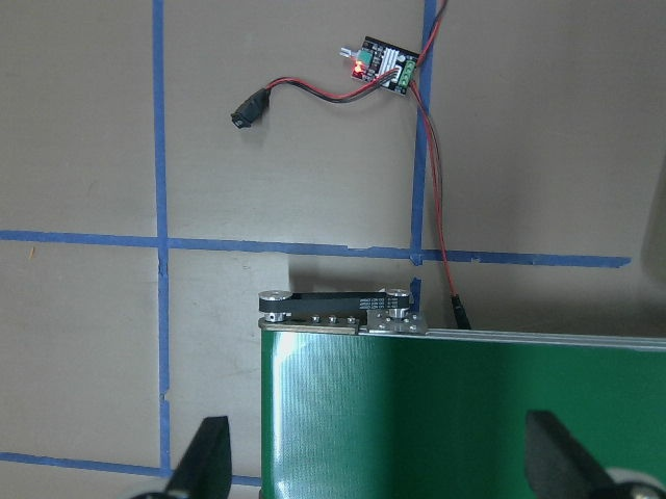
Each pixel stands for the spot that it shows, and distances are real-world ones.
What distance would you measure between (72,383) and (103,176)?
21.4 centimetres

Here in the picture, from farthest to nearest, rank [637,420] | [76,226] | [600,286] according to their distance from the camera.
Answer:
[76,226] → [600,286] → [637,420]

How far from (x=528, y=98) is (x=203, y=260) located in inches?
12.78

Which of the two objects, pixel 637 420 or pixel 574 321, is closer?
pixel 637 420

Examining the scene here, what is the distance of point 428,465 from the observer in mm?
387

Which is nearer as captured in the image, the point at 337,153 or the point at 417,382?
the point at 417,382

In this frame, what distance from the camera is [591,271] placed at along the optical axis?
42.4 centimetres

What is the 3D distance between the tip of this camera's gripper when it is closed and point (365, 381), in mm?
228

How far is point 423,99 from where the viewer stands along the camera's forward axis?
419 millimetres

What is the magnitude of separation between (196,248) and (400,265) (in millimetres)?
192

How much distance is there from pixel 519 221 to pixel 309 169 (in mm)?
192

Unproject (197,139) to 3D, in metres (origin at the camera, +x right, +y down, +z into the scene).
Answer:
(-0.127, -0.103, 0.443)

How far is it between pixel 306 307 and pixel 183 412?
0.197m

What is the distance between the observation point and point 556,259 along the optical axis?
0.426m

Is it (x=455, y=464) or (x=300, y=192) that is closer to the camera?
(x=455, y=464)

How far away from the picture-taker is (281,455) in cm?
39.8

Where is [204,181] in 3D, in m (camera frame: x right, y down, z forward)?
(-0.122, -0.065, 0.448)

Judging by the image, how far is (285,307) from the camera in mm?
385

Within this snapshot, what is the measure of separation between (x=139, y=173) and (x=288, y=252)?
0.158 m

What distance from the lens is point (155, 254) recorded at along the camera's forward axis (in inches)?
18.20

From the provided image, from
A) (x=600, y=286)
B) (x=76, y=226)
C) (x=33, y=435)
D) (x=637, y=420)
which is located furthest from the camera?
(x=33, y=435)

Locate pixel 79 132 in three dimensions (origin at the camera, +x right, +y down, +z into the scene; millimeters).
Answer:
(-241, -112, 453)

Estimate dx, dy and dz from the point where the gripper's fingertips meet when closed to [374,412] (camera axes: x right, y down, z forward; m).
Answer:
(0.018, 0.071, 0.225)

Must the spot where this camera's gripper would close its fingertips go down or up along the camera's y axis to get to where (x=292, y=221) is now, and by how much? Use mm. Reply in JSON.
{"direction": "up", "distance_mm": 85}

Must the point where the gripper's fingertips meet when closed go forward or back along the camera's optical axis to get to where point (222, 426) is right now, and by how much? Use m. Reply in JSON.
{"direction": "back", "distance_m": 0.022}

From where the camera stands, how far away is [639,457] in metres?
0.371

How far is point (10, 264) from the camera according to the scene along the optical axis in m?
0.477
